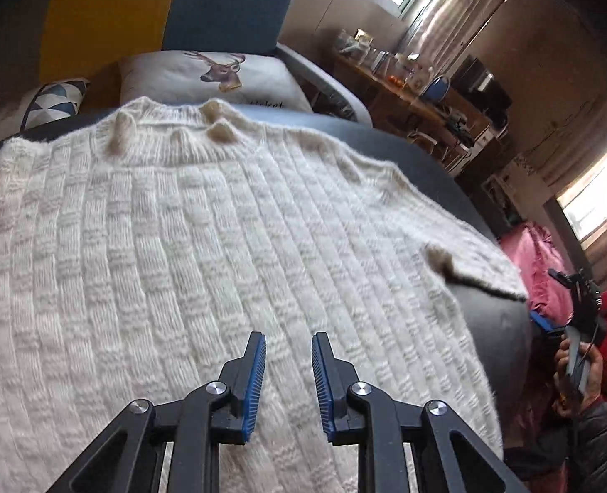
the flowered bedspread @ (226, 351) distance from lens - can't see any flowered bedspread
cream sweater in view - true
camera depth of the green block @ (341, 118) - not in view
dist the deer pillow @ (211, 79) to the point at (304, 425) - 660 millimeters
